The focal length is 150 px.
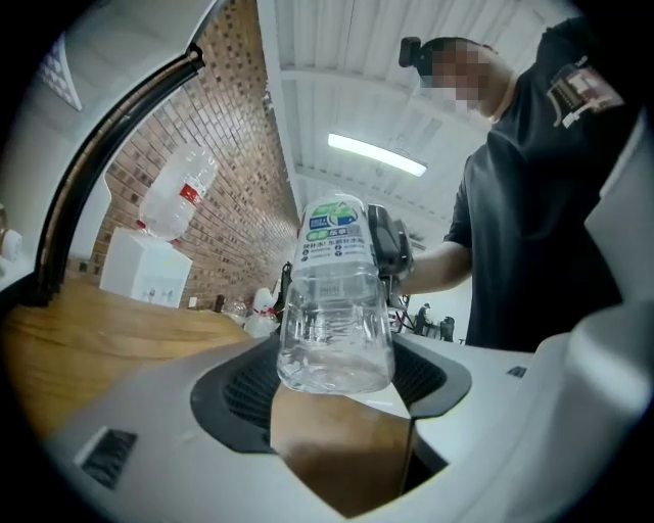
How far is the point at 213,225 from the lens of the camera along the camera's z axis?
47.82 inches

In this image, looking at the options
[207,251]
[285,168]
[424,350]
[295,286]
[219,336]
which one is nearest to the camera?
[424,350]

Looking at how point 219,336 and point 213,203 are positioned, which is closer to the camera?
point 219,336

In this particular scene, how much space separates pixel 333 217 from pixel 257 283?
2892 millimetres

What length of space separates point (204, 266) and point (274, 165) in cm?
153.8

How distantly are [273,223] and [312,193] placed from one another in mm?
1371

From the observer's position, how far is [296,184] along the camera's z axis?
2877 mm

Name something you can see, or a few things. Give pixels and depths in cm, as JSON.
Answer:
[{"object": "bottle", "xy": [334, 297], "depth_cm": 10.0}]

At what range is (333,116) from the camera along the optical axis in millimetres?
1587

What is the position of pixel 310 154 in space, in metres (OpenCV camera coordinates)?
(-0.336, -1.798, 2.351)

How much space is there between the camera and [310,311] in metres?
0.099

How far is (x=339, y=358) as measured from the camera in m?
0.084

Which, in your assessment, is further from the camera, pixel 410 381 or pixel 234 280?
pixel 234 280

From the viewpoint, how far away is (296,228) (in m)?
4.056

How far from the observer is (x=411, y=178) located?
2.133 metres

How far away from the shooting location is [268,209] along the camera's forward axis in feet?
7.223

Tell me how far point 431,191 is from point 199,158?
9.664 ft

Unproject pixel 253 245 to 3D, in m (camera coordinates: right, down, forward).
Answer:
(-1.118, -0.196, 2.140)
